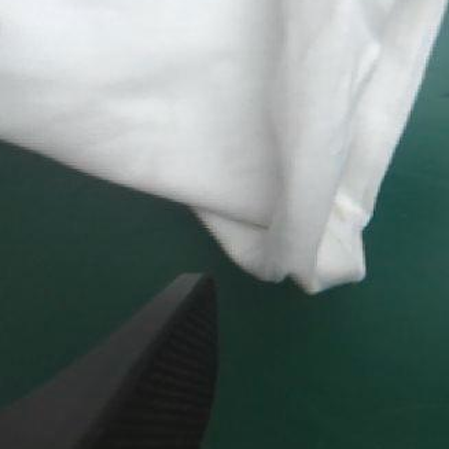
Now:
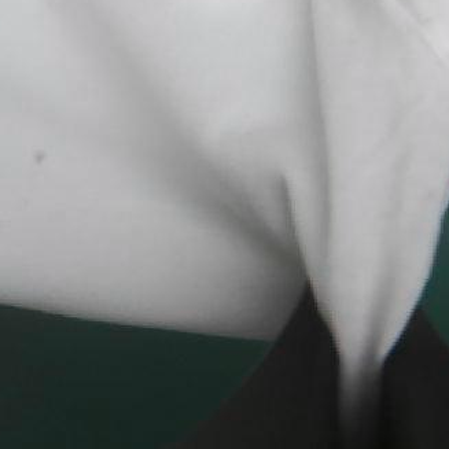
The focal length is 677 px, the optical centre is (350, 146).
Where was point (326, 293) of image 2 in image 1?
moved
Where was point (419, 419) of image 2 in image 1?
on the gripper
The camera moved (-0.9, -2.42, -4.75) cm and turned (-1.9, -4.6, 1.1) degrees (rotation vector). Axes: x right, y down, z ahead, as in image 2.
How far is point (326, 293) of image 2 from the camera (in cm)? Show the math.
Same point in image 1: it moved, so can't triangulate
Depth by eye ≈ 10.8 cm
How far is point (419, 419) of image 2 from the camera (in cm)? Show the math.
Same point in image 1: it moves with the camera, so can't triangulate
Depth by eye ≈ 7.6 cm
